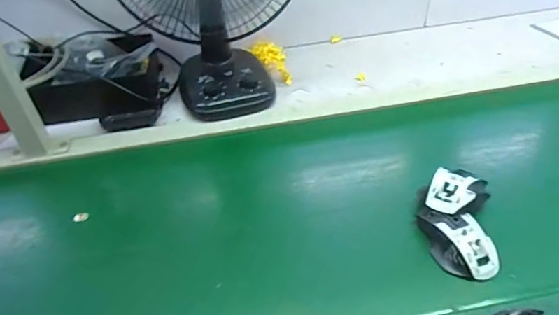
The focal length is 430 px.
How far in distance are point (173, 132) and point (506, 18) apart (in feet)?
2.706

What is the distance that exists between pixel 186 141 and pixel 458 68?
0.571 meters

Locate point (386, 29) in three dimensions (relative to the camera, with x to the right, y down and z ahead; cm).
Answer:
(25.8, -31.2, 104.8)

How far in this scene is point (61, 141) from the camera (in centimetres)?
73.4

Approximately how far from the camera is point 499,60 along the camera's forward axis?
90.2cm

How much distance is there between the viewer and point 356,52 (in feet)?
3.102

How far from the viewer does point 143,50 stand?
843 mm

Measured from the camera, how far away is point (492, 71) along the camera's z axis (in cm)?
88.5

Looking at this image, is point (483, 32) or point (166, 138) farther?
point (483, 32)

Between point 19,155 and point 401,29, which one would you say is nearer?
point 19,155

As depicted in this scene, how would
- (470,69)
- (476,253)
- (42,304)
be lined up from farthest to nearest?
(470,69) > (42,304) > (476,253)

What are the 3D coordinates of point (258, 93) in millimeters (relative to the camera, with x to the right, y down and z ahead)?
(-40, -121, 807)

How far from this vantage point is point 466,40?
3.171ft

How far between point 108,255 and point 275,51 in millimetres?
546

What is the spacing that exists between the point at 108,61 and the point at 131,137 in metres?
0.152

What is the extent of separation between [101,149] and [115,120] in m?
0.067

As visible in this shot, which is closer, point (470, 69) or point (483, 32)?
point (470, 69)

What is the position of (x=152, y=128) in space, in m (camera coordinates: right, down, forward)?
(-0.236, -0.054, 0.785)

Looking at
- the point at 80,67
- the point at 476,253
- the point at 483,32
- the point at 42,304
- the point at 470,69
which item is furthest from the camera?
the point at 483,32

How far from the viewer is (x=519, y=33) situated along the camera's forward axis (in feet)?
3.221

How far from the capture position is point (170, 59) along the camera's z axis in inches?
35.98

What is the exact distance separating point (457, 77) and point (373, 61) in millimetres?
169

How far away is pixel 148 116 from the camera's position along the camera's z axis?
2.627 ft
